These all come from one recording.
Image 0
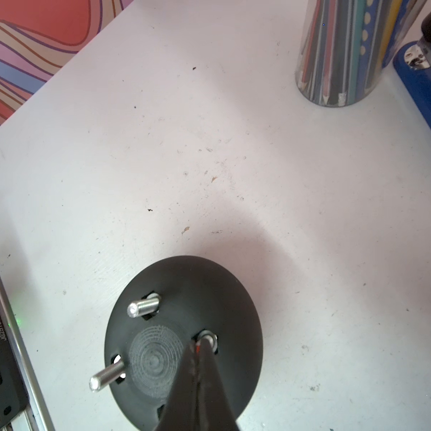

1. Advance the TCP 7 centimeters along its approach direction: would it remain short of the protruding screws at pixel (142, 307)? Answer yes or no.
no
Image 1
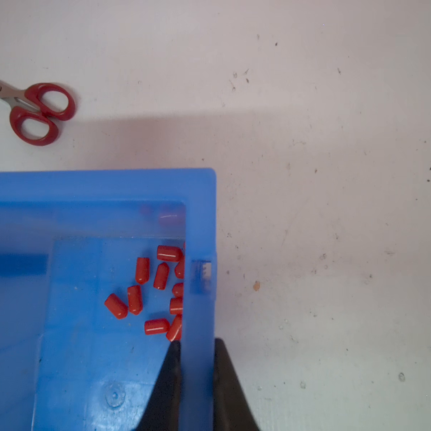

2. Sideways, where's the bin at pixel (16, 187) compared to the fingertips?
Roughly 8.1 centimeters left for the bin at pixel (16, 187).
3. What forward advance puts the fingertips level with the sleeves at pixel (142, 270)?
About 9.8 centimeters, forward only.
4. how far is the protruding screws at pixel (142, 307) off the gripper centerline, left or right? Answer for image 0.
For the protruding screws at pixel (142, 307): 3.4 centimeters left.
